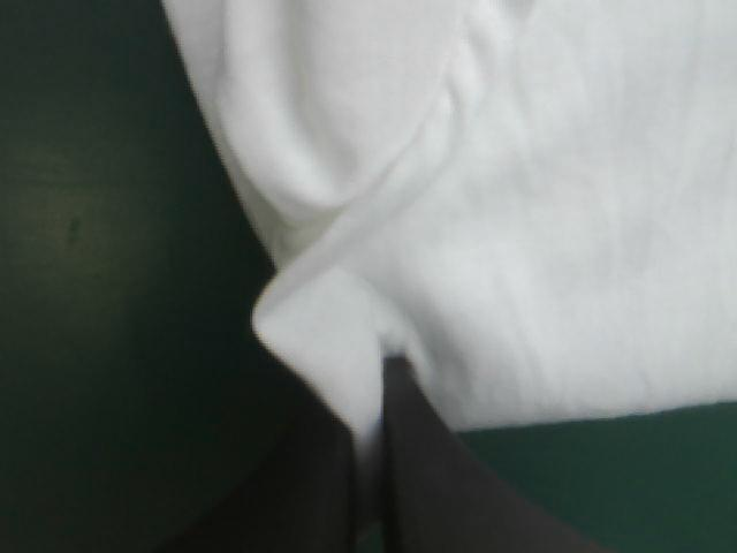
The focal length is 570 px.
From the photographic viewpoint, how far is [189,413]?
107mm

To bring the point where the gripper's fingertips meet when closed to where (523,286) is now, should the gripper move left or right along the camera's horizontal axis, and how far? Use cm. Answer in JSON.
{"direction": "right", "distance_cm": 3.0}

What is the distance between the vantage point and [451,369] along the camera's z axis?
0.369 ft

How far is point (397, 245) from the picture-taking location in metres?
0.104

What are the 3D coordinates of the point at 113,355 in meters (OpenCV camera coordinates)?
(-0.045, 0.019, 0.103)

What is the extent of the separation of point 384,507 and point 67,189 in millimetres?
75

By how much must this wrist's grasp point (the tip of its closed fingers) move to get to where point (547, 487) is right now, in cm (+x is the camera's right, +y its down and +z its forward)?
(3.7, 1.9, 0.1)

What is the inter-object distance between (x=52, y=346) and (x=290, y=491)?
0.057m

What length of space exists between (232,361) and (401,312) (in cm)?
3.3

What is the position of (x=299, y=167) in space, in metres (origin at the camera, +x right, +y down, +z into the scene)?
(-0.010, -0.013, 0.093)

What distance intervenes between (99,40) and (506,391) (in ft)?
0.311

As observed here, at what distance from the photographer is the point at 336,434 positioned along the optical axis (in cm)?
8.6

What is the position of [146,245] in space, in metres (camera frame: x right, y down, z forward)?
(-0.037, 0.000, 0.097)

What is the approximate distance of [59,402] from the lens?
106mm

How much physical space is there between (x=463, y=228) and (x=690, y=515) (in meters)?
0.082

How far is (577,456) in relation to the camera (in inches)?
4.70

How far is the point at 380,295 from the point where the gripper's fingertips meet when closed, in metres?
0.026

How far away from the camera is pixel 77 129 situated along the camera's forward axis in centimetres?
9.2

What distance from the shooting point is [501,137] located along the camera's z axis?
0.106 m

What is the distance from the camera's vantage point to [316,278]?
9.9 centimetres
